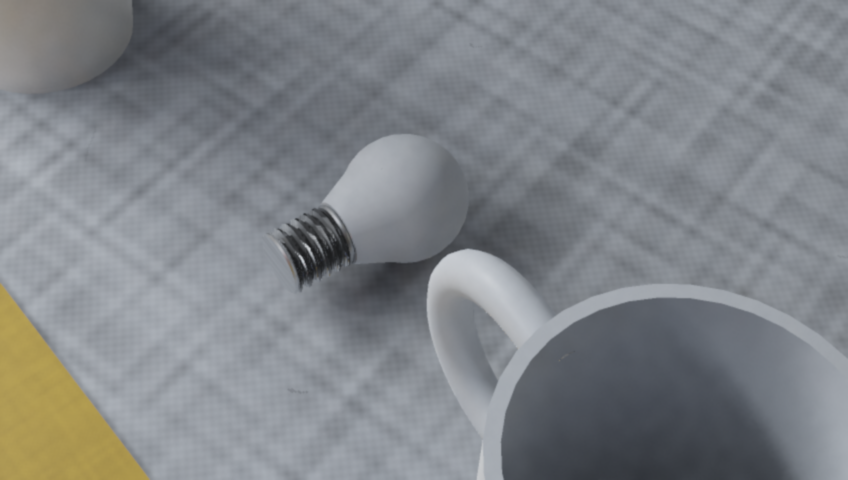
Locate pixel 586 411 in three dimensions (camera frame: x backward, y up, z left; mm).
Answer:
(-263, -35, -33)

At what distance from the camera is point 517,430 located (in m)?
0.245

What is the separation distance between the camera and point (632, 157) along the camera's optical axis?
1.167ft

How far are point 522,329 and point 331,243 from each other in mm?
81

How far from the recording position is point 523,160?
0.354 meters

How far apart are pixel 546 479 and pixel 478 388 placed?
2.6 centimetres

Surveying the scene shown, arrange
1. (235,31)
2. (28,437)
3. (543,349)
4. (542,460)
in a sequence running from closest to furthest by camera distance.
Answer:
(543,349) → (542,460) → (28,437) → (235,31)

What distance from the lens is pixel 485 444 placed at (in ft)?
0.702

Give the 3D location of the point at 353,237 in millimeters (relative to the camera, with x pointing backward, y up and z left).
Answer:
(-309, 1, 17)

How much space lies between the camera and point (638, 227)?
34.1 centimetres

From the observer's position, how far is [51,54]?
1.147 feet

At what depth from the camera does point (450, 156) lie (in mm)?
319

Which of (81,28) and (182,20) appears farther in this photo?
(182,20)

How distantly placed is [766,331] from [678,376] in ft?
0.087

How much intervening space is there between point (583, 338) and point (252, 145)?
0.147 metres

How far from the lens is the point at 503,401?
219mm

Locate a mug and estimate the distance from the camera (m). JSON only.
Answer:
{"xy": [639, 382], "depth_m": 0.258}

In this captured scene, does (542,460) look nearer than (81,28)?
Yes
